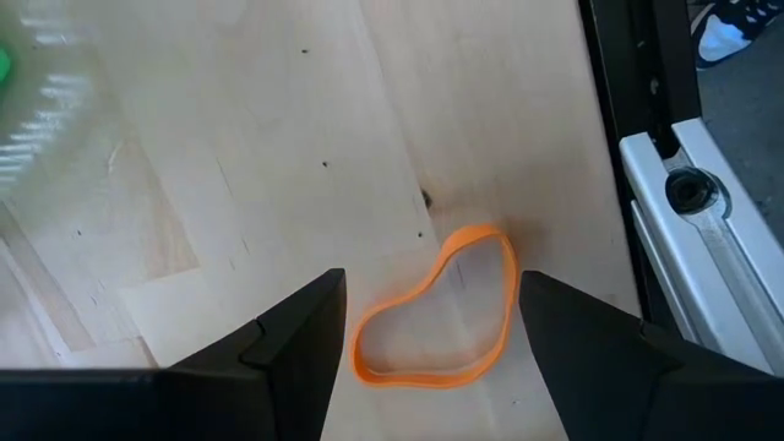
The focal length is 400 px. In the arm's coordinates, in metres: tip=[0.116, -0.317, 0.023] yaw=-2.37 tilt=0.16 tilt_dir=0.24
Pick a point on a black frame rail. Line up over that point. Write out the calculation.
Black frame rail: pixel (637, 85)
Spot straight below the gripper: (433, 275)
Gap right in the picture ≈ 0.046 m
Gap up in the picture ≈ 0.054 m
Picture right, in the arm's axes = (cos(yaw), sin(yaw)) = (cos(-2.37), sin(-2.37)) = (-0.717, -0.697)
Picture up, in the arm's axes = (-sin(yaw), cos(yaw)) = (0.697, -0.717)
Move = gap right × picture right + gap up × picture up = 0.046 × (-0.717, -0.697) + 0.054 × (0.697, -0.717) = (0.005, -0.071) m
Target = tip + move = (0.116, -0.317) + (0.005, -0.071) = (0.121, -0.388) m
Distance to move = √(0.005² + (-0.071)²) = 0.071 m
Lined up to begin with (within 0.02 m)? 0.071 ≥ 0.02, so no
